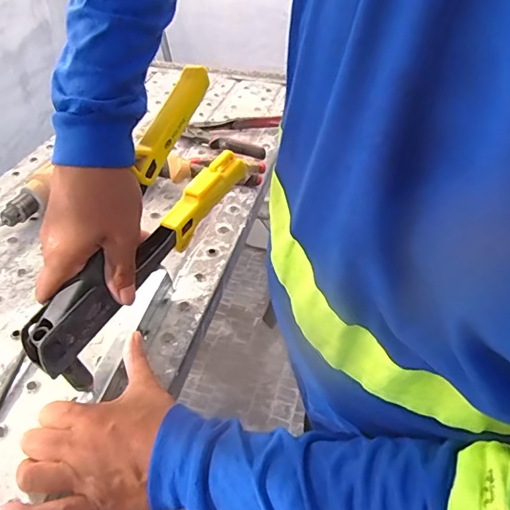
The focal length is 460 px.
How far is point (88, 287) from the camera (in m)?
0.346
